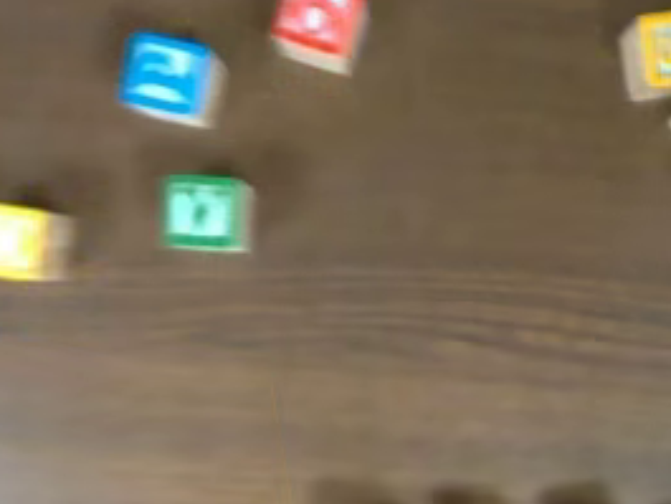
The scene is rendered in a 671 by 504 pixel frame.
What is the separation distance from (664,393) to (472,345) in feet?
0.31

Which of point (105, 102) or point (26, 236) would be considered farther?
point (105, 102)

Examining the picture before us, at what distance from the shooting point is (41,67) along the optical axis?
1.319ft

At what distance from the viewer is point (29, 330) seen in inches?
15.63

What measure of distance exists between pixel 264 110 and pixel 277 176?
31 mm

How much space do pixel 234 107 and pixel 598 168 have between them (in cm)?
17.1

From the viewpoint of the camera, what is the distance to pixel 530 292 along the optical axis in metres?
0.38

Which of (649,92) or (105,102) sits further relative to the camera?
(105,102)

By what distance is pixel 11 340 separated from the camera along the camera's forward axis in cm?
39.8

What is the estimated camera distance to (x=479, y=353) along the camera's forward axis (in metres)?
0.38

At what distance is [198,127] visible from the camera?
394mm

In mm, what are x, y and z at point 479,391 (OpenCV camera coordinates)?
(68, 65, 377)

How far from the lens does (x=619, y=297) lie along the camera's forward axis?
37.3 cm

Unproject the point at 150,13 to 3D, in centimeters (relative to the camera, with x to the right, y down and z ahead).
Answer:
(-8.3, -10.8, 39.9)

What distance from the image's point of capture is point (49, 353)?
396 mm

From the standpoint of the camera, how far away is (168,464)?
38.9 cm

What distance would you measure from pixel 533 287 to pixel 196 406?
166 millimetres

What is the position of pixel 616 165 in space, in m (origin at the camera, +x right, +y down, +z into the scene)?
(0.132, -0.040, 0.376)

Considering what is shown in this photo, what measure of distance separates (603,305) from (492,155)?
0.286 feet

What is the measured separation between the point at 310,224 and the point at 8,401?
0.532 ft

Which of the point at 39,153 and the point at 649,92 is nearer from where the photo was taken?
the point at 649,92
